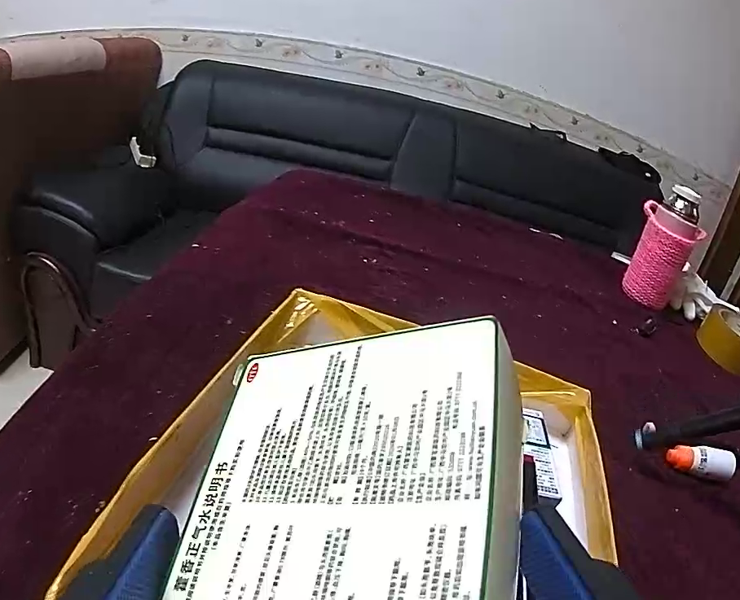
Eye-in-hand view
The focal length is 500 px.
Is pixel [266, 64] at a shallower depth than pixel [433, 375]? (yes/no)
No
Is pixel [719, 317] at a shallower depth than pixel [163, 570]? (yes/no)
No
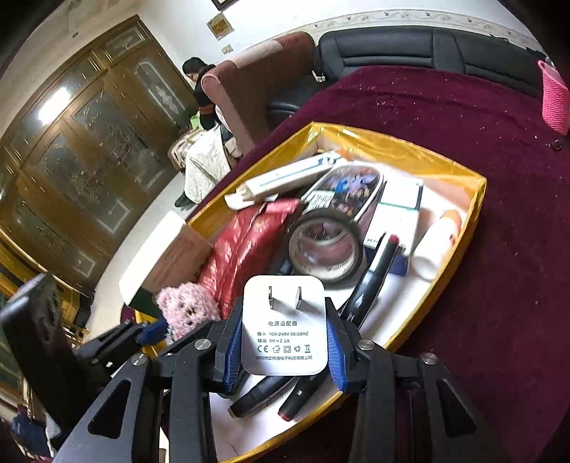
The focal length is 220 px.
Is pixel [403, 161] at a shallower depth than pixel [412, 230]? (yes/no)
No
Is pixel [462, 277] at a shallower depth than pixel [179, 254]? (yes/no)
Yes
